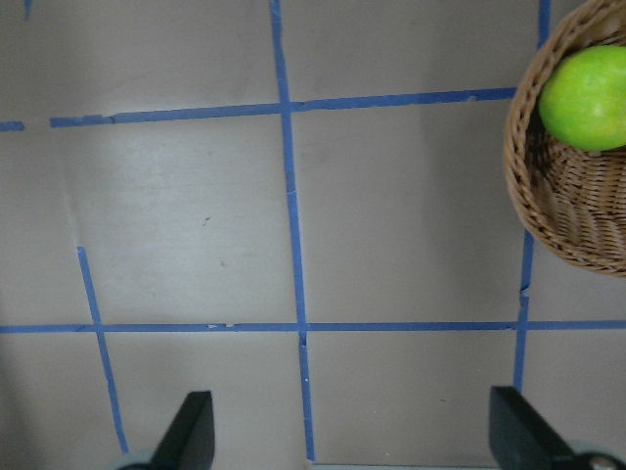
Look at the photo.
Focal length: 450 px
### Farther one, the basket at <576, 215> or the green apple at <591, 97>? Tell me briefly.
the basket

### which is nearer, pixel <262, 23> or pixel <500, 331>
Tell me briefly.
Pixel <262, 23> is closest.

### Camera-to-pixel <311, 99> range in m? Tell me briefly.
I'd estimate 0.436 meters.

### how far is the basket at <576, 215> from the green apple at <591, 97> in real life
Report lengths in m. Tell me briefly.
0.123 meters or so.

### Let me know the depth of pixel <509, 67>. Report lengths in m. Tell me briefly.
About 0.411 meters from the camera.

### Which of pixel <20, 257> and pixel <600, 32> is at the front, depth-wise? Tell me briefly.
The closer one is pixel <600, 32>.

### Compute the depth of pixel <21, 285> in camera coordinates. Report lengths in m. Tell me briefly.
The depth is 0.535 meters.

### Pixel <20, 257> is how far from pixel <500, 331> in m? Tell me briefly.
The distance is about 0.547 meters.

